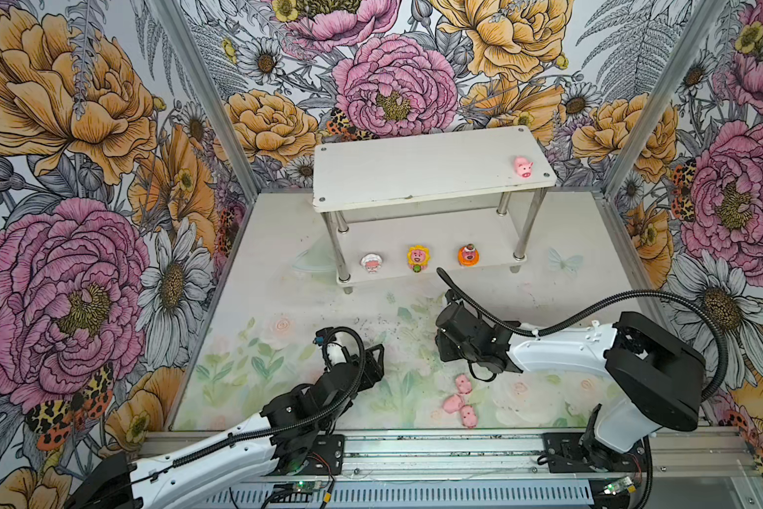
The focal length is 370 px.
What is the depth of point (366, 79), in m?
0.975
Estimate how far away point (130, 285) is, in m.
0.729
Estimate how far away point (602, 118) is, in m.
1.077
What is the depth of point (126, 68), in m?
0.718
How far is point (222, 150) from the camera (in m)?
1.078
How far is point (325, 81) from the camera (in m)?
0.977
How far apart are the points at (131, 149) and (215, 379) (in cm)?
52.0
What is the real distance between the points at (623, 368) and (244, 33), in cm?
99.8
